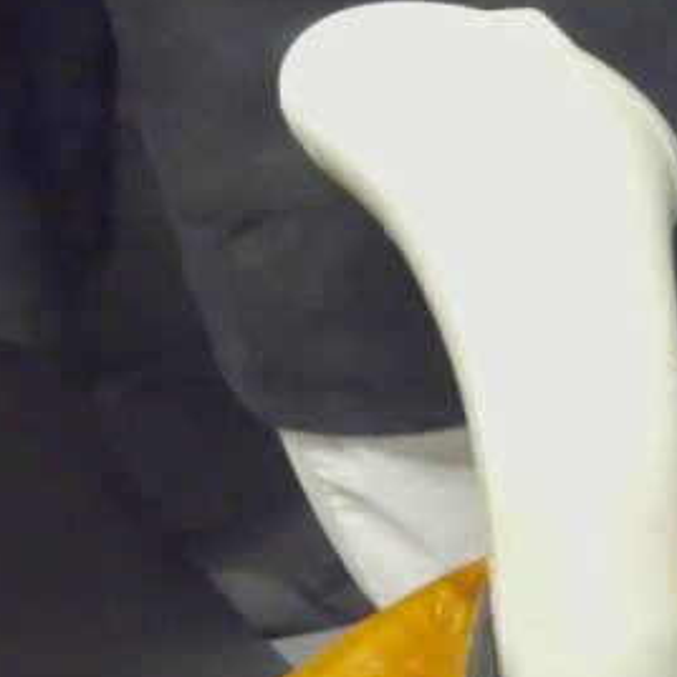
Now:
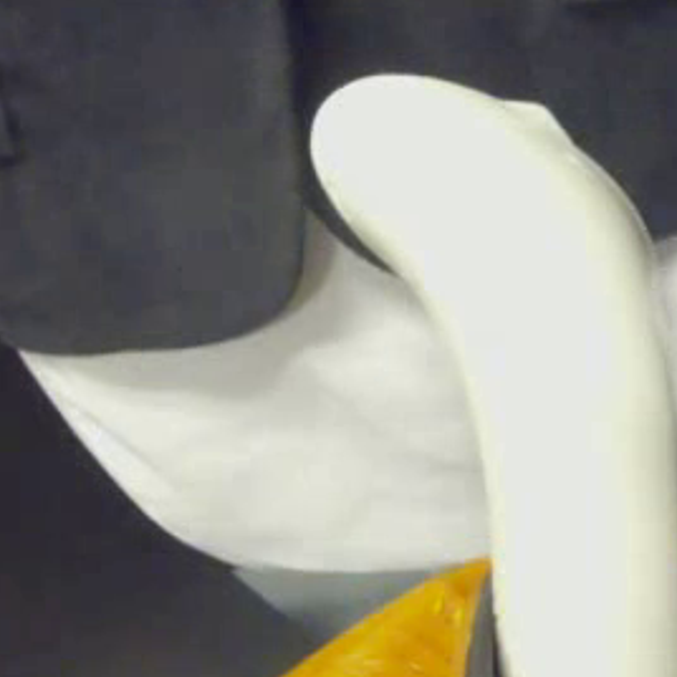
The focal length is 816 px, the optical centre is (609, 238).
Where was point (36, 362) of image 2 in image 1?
[304, 444]
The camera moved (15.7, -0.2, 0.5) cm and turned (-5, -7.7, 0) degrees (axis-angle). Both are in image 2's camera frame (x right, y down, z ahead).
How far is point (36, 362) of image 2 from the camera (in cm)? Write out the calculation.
Match in image 1: (304, 444)
Lens distortion: too large to triangulate
Depth: about 24.8 cm
